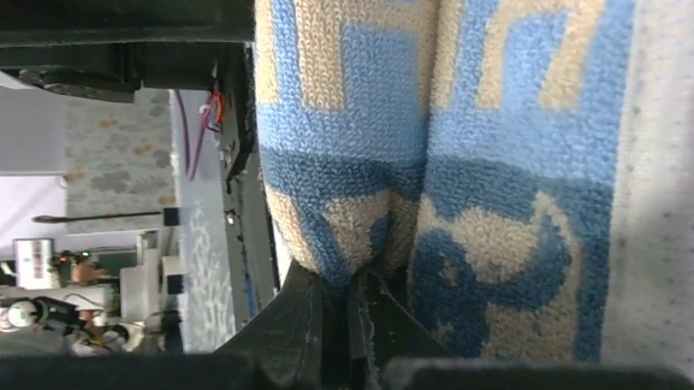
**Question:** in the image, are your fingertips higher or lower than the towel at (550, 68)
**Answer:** lower

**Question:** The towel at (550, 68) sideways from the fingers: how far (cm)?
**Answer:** right by 3.5 cm

